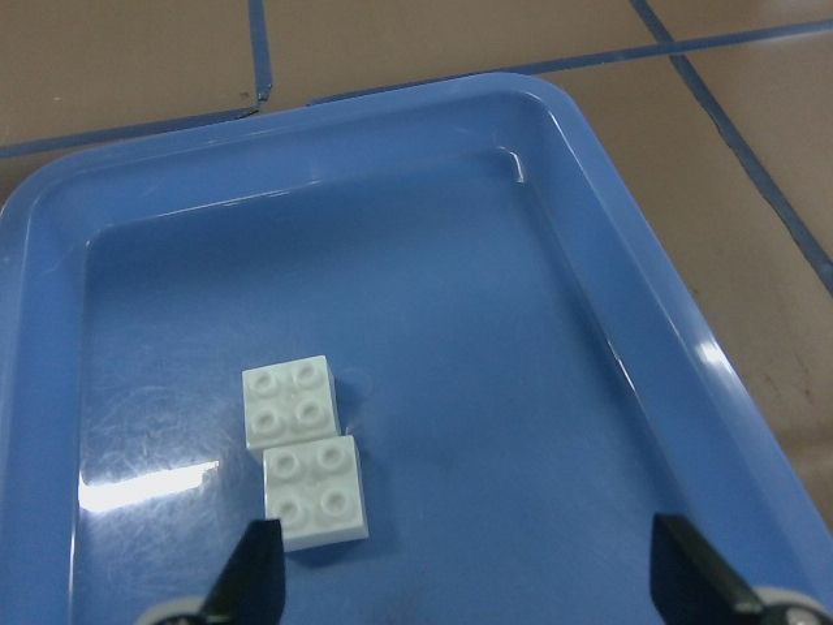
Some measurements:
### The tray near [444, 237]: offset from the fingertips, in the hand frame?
The fingertips need to go 0 millimeters to the left, 79 millimeters up and 134 millimeters forward.

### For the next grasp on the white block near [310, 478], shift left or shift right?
Left!

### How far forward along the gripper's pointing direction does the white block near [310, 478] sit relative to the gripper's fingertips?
Approx. 46 millimeters.

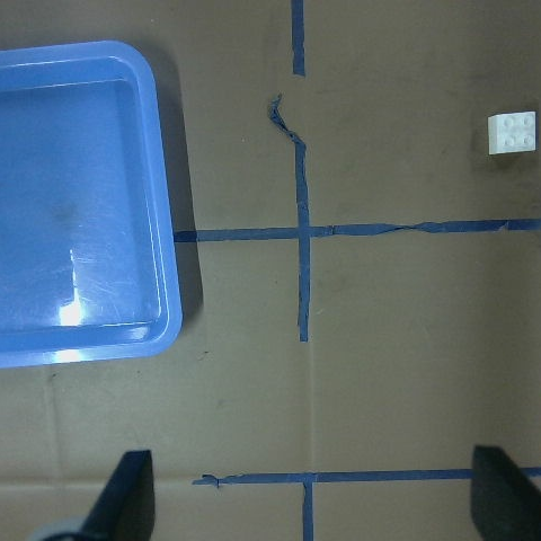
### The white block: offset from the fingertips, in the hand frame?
The fingertips need to go 186 millimeters to the right, 143 millimeters up and 290 millimeters forward.

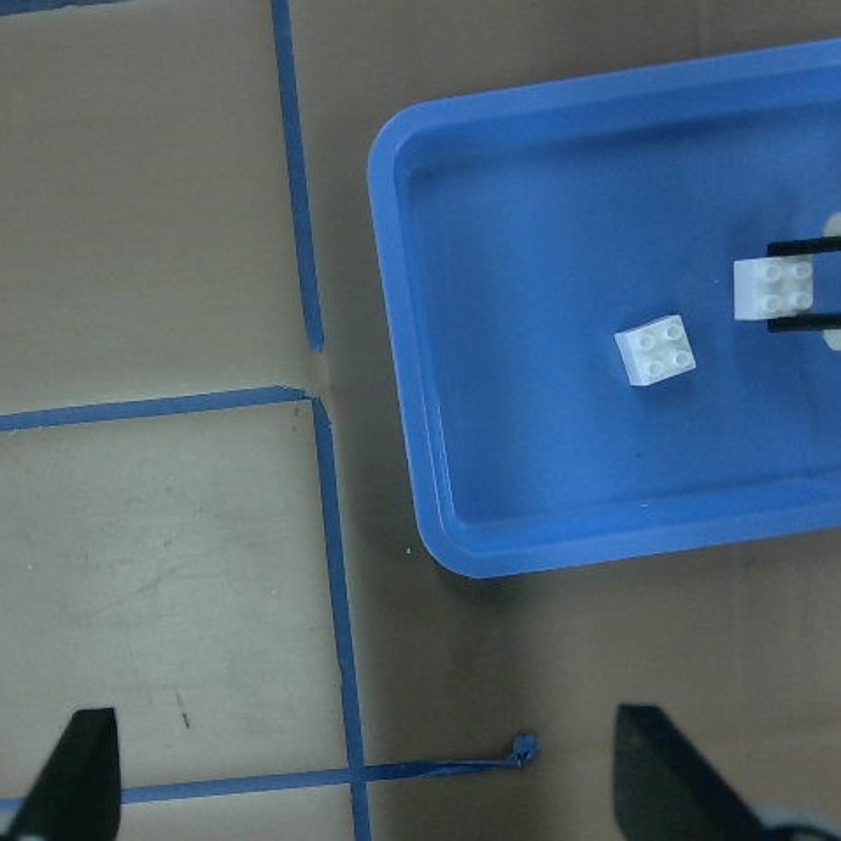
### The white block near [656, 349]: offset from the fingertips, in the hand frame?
The fingertips need to go 181 millimeters to the right, 65 millimeters up and 308 millimeters forward.

